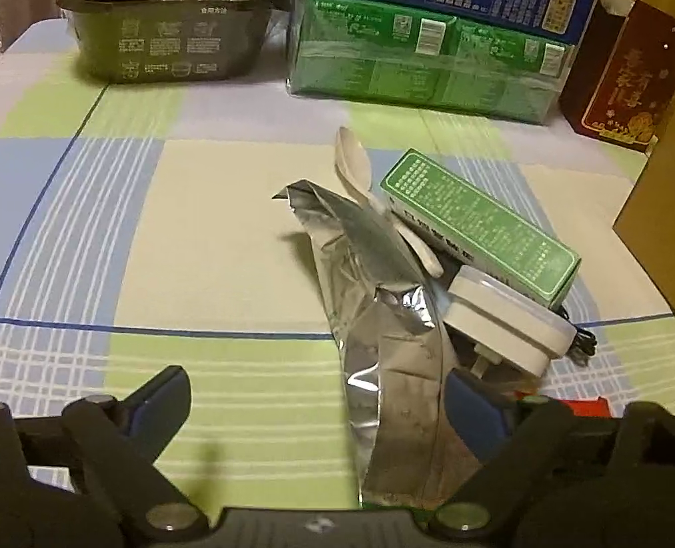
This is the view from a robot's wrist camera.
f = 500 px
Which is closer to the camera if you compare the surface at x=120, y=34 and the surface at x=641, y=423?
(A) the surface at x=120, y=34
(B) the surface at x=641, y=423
B
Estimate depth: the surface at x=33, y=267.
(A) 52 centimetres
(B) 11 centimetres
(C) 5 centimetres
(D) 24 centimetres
D
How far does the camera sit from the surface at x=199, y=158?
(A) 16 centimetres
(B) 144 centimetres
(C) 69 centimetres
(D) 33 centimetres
D
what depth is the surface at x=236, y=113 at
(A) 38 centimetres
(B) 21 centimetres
A
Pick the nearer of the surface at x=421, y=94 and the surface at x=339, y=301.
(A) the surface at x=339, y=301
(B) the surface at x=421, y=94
A
